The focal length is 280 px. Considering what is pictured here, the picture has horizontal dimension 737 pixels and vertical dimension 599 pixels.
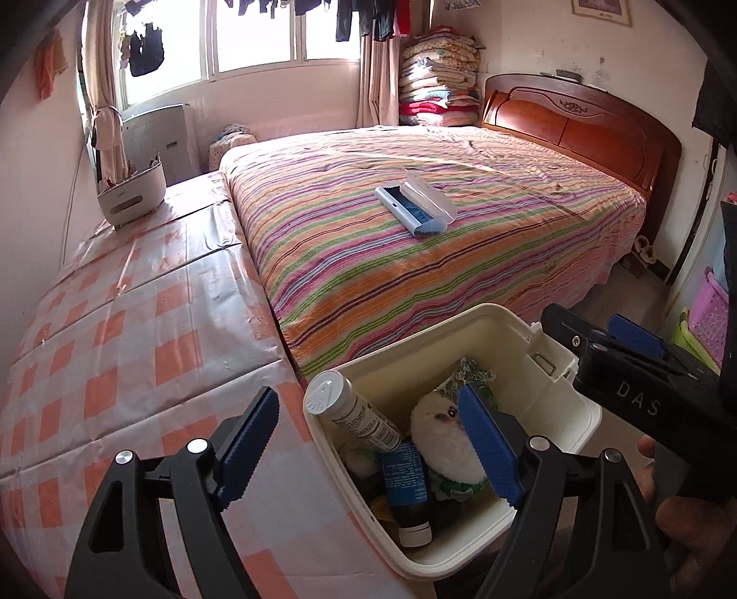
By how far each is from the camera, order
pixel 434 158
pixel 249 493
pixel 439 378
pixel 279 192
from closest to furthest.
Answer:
1. pixel 249 493
2. pixel 439 378
3. pixel 279 192
4. pixel 434 158

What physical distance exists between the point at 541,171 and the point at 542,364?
865mm

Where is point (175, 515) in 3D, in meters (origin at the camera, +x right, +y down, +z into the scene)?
(-0.136, 0.142, 0.125)

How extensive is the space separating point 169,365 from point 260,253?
246mm

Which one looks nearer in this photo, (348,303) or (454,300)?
(348,303)

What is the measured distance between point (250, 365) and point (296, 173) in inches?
22.60

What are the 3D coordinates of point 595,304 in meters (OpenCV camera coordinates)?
(0.988, -0.038, 0.938)

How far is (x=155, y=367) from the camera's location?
22.0cm

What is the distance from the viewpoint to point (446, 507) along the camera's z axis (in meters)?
0.241

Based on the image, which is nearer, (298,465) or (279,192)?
(298,465)

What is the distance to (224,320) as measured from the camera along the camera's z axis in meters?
0.267

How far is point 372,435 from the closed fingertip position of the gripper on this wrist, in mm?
95

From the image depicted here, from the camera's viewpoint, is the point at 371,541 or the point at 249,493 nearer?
the point at 371,541

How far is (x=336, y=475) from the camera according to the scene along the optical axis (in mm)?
154

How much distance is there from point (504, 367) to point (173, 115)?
2216 mm

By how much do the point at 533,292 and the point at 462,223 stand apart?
242 mm

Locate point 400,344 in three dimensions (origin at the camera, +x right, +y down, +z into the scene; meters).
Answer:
(0.026, 0.026, 0.231)

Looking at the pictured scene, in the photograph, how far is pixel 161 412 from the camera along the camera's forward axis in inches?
7.29

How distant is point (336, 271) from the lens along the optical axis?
317mm

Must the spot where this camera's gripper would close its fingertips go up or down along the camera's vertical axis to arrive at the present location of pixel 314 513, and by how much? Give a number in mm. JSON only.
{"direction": "down", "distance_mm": 89}

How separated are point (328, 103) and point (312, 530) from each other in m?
2.961

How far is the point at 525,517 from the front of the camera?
0.146ft

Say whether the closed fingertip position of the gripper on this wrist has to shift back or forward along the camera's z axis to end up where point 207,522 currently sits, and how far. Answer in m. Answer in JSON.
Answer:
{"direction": "back", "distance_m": 0.088}

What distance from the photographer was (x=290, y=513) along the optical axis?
14.0 cm

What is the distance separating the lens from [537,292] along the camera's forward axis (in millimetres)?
521

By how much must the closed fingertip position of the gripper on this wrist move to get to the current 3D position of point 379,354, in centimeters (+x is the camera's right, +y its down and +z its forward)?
(0.9, -0.2, 9.4)

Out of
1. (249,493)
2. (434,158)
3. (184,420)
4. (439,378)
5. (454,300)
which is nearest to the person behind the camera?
(249,493)
